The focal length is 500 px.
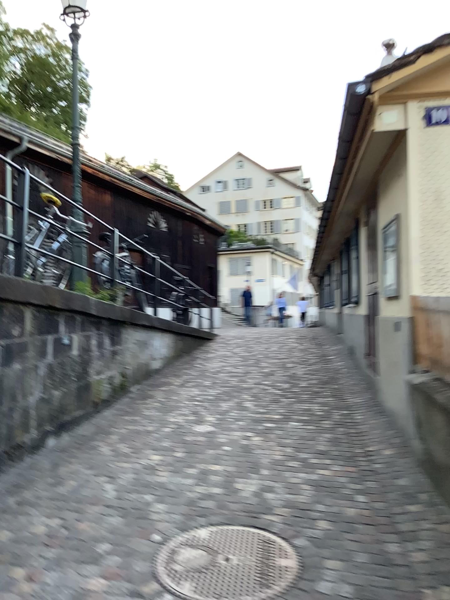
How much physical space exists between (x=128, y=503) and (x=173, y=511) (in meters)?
0.30

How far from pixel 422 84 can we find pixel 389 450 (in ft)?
9.66

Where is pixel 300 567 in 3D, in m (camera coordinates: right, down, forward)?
(0.37, 1.33, 2.43)

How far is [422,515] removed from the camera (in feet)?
9.48

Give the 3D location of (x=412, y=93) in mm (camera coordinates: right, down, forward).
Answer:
(1522, -1612, 4039)

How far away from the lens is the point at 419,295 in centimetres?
393

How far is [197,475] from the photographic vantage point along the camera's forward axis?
3.53m

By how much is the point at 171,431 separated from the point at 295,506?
5.78 feet

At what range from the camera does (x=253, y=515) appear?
9.67ft

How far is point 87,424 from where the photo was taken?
15.6ft

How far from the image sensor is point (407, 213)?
13.6 ft

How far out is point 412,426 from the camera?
351 cm

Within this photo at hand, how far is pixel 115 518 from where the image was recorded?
9.57 ft

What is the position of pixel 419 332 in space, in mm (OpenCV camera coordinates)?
(1446, 291, 3701)

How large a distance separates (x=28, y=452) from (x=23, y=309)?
3.72 feet

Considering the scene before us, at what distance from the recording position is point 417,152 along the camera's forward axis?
402cm

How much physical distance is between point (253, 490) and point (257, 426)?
4.67ft

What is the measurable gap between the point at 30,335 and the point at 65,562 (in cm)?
204
